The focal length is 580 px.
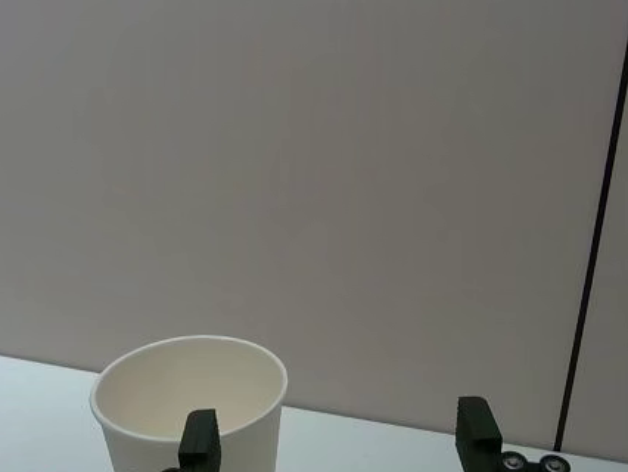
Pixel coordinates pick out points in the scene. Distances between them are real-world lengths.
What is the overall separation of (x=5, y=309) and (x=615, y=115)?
0.48m

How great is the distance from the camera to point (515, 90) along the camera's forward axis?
1.092 ft

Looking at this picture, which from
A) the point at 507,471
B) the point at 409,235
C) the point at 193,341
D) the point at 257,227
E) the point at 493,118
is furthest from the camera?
the point at 257,227

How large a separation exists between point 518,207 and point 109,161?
28.3cm

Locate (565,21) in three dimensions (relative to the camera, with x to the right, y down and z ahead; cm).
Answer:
(13.7, -11.7, 31.5)

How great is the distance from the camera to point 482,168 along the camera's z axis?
352 millimetres

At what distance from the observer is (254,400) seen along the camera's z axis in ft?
1.04

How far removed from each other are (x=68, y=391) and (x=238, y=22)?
1.006 feet

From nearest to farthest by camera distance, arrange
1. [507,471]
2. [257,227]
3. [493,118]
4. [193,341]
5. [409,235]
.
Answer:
[507,471], [193,341], [493,118], [409,235], [257,227]

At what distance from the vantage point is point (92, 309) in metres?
0.47

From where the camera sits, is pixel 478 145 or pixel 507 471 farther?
pixel 478 145

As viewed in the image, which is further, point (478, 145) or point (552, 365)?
point (552, 365)

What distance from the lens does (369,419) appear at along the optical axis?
1.420 feet

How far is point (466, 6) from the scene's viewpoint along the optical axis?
1.070 feet

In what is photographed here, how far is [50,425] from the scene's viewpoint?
1.354 ft

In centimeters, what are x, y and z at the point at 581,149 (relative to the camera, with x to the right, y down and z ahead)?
(15.5, -5.0, 33.3)

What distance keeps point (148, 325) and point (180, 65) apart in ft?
0.67

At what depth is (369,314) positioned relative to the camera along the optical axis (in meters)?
0.41

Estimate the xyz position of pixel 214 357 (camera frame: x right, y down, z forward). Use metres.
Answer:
(-0.055, 0.067, 0.320)

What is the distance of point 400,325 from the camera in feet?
1.32

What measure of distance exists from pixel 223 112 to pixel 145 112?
0.06 m

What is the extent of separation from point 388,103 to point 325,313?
153 mm
